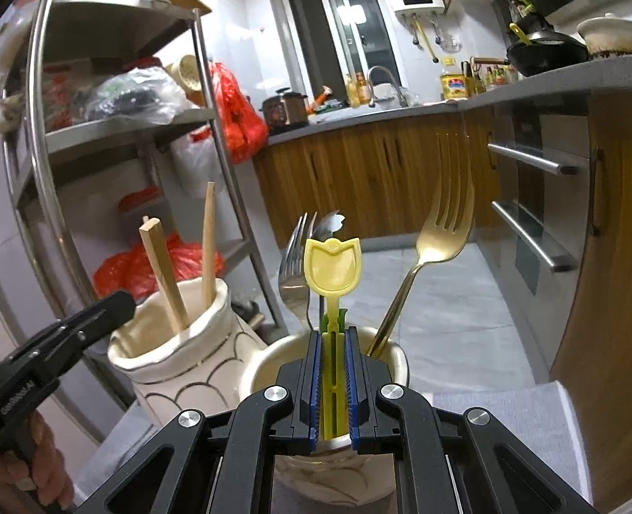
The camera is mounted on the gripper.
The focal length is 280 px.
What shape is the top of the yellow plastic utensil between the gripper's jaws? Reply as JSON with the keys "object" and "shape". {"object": "top of yellow plastic utensil", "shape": "tulip"}
Say the depth of the tall cream ceramic holder at (183,370). 11.1 centimeters
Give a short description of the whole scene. A gripper is reaching toward utensils standing in white patterned holders on a cloth-covered surface. Behind them is a kitchen with wood-look cabinets, a grey worktop and a pale tiled floor. A metal shelving unit holding plastic bags stands on the left.
Estimate how far from the lens the surface at (369,133) is. 133.3 centimeters
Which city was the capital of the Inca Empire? Cusco
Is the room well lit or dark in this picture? The room is well lit, with bright walls and floor.
